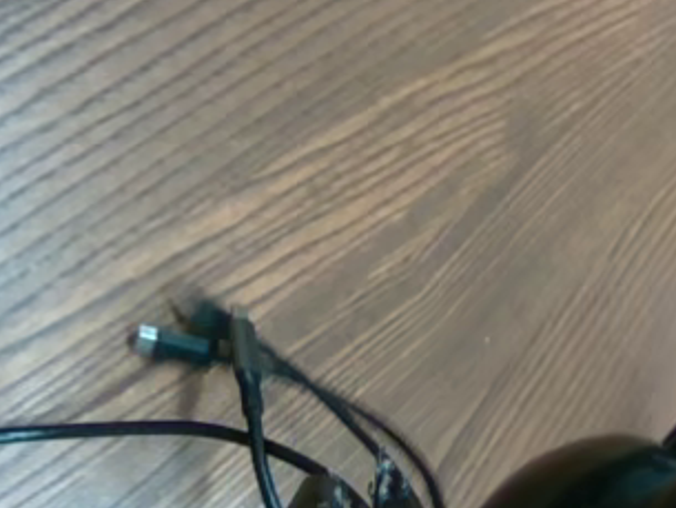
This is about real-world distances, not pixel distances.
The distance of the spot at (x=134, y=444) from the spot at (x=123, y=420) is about 1.0 cm.
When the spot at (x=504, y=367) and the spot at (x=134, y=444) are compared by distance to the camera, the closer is the spot at (x=134, y=444).
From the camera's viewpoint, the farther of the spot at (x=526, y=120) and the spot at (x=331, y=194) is the spot at (x=526, y=120).
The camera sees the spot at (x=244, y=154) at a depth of 30.1 cm.
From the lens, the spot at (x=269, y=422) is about 30.0 cm away.
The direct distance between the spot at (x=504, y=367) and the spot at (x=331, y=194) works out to 15.0 cm.
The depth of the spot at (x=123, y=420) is 26.2 cm.
